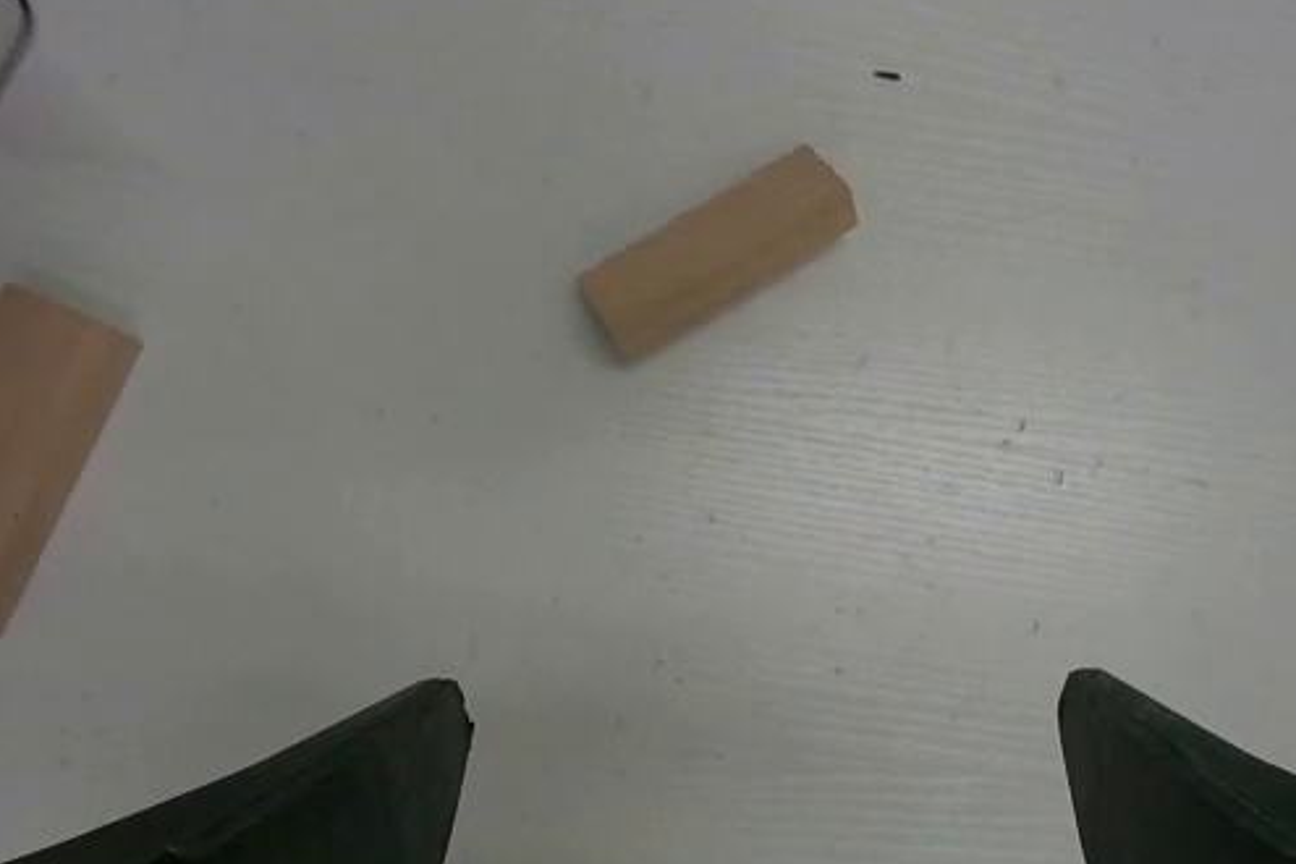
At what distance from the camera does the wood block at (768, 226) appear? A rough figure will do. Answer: 11 inches
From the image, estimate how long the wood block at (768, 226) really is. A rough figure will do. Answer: 3 inches
